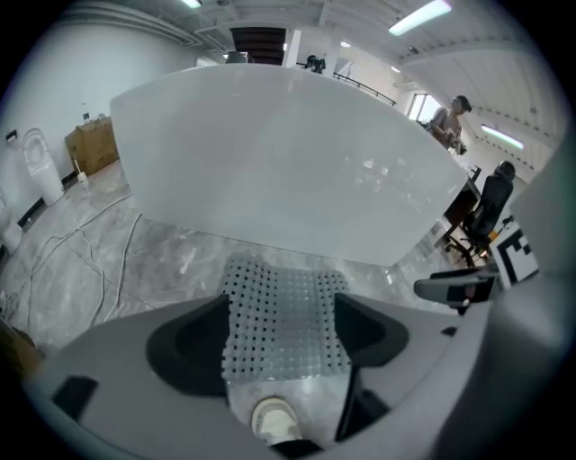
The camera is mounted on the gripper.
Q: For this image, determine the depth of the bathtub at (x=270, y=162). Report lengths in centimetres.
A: 33.1
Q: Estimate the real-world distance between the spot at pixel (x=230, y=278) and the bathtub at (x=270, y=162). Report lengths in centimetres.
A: 36.5
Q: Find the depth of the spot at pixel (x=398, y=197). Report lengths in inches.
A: 14.3
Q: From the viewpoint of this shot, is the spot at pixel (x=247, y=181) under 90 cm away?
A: yes
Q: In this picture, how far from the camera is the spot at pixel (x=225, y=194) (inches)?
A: 15.6
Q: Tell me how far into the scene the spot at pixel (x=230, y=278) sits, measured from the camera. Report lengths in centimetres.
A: 39.8
